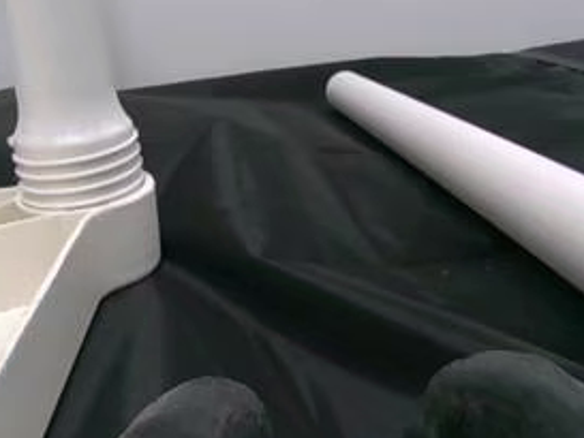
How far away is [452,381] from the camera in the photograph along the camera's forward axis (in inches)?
3.69

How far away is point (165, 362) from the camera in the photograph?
275mm

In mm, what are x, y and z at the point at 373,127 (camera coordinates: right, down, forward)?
(42, -47, 454)

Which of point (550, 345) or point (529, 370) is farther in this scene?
point (550, 345)

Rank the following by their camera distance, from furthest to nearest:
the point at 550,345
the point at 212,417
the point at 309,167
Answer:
the point at 309,167 → the point at 550,345 → the point at 212,417

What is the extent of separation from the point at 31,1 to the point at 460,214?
18.2cm

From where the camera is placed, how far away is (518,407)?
0.263 ft

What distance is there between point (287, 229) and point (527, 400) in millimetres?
275

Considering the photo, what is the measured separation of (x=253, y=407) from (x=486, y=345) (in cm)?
16.9

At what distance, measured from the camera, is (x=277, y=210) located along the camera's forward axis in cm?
37.1

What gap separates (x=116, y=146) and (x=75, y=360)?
0.257ft

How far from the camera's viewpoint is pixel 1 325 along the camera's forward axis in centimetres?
28.7

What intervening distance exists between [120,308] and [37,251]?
35 millimetres

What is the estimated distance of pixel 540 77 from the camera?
0.538 meters

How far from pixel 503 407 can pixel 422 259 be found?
0.245 meters

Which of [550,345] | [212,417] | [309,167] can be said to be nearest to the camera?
[212,417]

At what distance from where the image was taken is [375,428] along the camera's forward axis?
227 millimetres

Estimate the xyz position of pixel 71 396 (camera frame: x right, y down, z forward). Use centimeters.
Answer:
(-6.6, 5.3, 25.5)

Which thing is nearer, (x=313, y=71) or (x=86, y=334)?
(x=86, y=334)

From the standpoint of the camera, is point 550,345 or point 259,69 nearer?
point 550,345

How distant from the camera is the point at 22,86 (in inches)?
11.59

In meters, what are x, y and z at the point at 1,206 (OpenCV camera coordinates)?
(-0.103, -0.004, 0.306)

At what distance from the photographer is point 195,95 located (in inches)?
19.46
